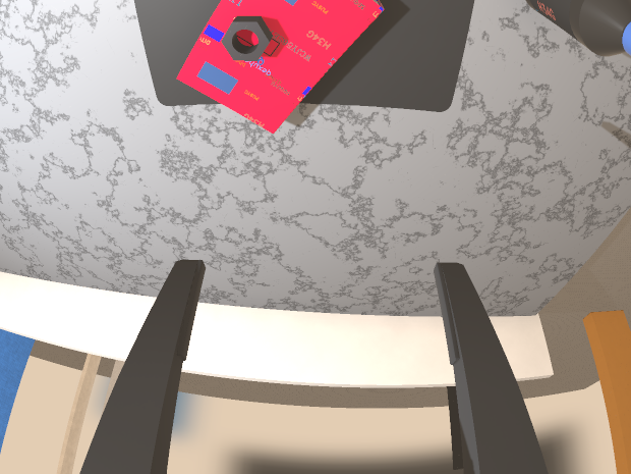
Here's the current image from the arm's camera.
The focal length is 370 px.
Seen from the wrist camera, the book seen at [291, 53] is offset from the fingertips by 2.7 cm left.
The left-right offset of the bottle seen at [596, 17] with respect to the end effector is 20.6 cm right.
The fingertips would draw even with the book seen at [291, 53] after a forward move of 27.3 cm.
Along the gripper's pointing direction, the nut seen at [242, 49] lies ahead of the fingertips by 26.2 cm.
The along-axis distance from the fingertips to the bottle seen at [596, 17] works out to 17.9 cm.
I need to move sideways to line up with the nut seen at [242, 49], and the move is 7.1 cm left.
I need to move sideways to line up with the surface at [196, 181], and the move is 17.0 cm left.
